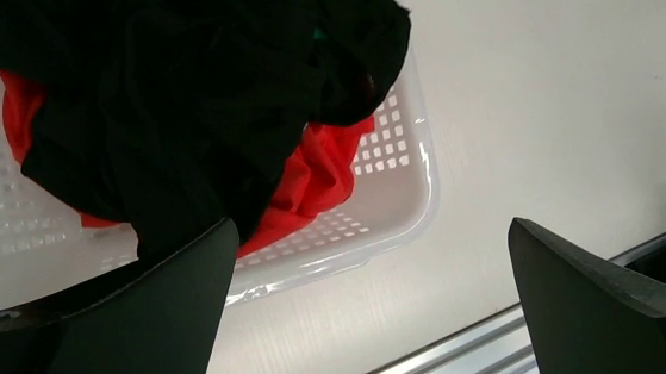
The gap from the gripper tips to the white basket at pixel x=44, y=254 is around twenty-six centimetres.
